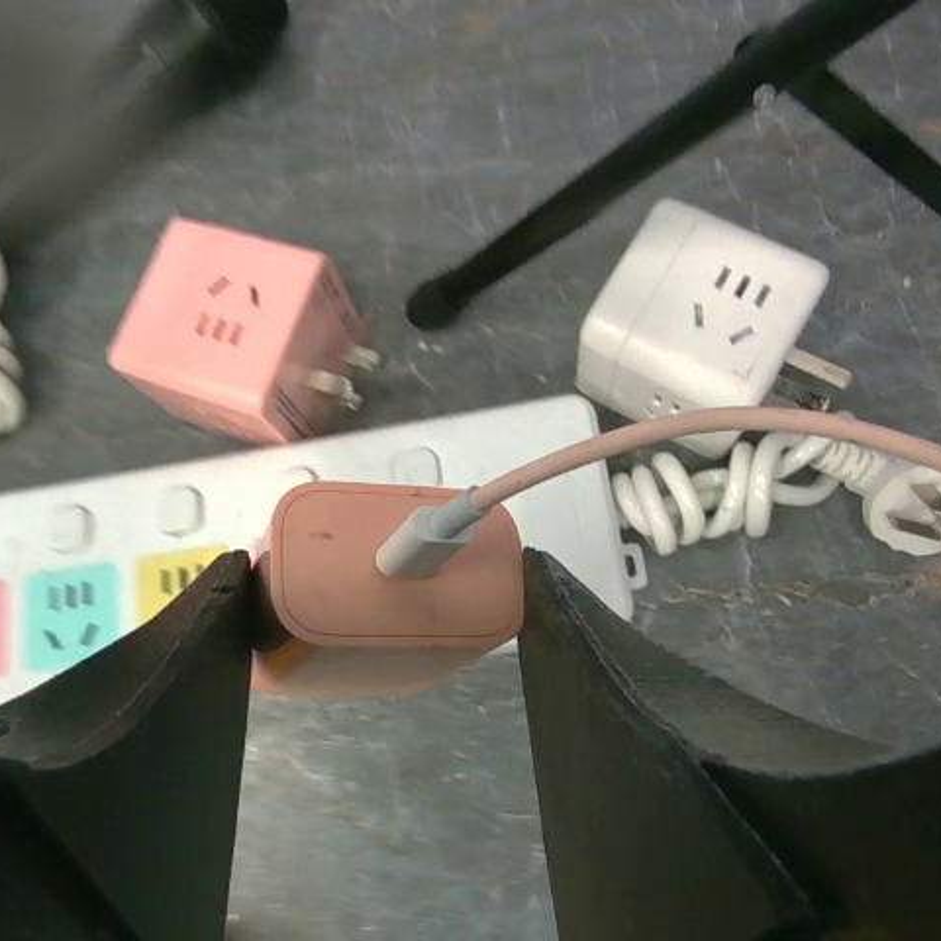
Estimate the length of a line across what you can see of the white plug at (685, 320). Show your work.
Real span ≈ 5.7 cm
Endpoints: (608, 282), (782, 369)
Apparent span = √((782 - 608)² + (369 - 282)²) = 195 px
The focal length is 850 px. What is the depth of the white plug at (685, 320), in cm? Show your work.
Distance = focal length · real span / apparent span = 850 · 5.7 / 195 = 24.8 cm
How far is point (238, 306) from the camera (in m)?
0.277
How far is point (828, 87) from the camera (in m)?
0.197
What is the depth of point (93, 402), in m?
0.346
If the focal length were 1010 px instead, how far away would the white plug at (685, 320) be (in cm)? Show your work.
Distance = focal length · real span / apparent span = 1010 · 5.7 / 195 = 29.5 cm
